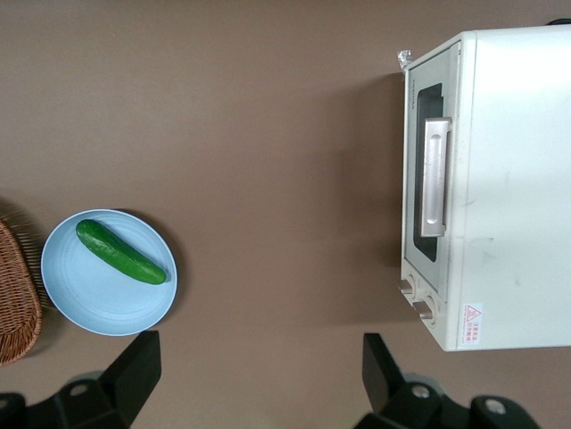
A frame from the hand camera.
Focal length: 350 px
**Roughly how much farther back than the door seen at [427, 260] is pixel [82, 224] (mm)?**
80 millimeters

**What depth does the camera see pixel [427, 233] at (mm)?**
397 millimeters

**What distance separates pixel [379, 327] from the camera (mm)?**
633 millimeters

